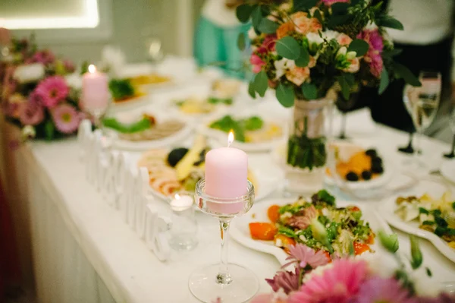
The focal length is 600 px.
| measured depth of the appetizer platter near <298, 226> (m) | 1.002 |
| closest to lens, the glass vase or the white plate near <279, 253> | white plate |
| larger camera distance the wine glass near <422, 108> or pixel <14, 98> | pixel <14, 98> |
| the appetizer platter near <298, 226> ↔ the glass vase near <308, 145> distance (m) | 0.222 |
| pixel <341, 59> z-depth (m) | 1.040 |
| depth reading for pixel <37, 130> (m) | 1.475 |
